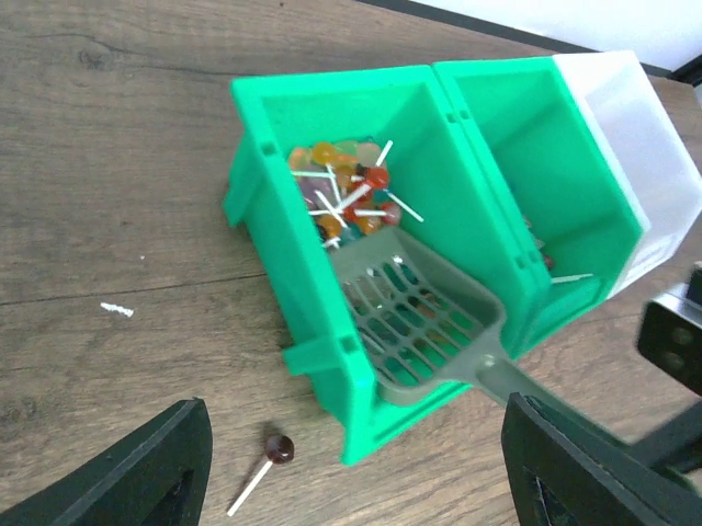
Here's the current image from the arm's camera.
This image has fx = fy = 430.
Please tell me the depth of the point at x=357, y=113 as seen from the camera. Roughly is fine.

9 inches

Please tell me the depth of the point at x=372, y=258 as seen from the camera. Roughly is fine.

10 inches

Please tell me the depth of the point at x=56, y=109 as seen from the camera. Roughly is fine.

9 inches

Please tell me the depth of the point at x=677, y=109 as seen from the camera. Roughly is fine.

22 inches

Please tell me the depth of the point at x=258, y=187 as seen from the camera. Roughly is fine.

8 inches

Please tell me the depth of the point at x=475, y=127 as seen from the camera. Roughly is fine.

9 inches

